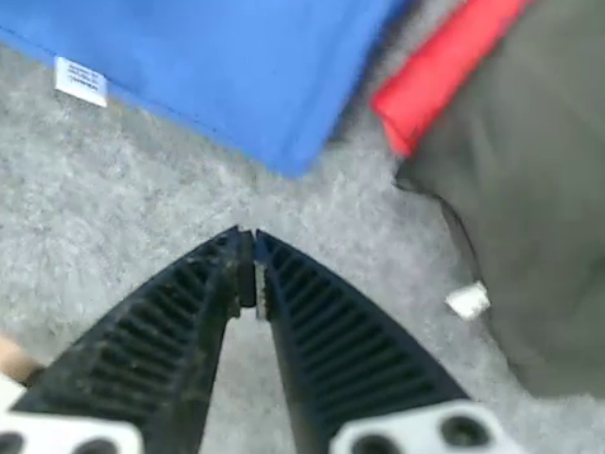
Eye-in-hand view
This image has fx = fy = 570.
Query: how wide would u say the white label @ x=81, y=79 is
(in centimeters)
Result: roughly 1.1 centimeters
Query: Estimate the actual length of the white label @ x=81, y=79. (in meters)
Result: roughly 0.019 meters
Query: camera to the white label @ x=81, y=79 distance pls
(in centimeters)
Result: roughly 20.2 centimeters
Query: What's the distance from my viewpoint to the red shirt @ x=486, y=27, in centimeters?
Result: roughly 19.1 centimeters
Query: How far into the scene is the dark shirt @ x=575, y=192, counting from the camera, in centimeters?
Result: roughly 17.8 centimeters
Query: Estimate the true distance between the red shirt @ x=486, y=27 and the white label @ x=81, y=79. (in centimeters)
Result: roughly 13.9 centimeters
